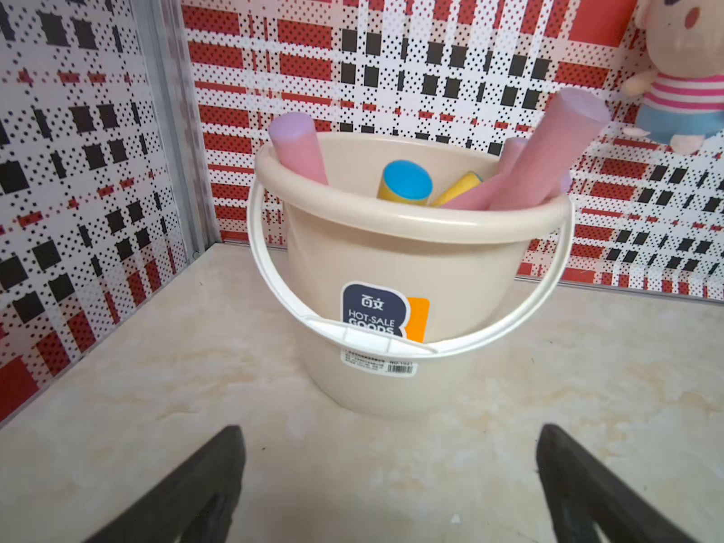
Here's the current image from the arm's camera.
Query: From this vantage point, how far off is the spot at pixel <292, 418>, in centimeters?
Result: 25.5 centimeters or so.
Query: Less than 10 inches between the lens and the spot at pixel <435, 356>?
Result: Yes
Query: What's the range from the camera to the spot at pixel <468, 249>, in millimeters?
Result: Somewhere near 142 millimeters.
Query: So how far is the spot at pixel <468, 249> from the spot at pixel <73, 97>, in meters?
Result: Somewhere around 0.391 meters.
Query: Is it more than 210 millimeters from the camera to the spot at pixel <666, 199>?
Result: Yes
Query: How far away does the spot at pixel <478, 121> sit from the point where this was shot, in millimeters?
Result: Roughly 416 millimeters from the viewpoint.
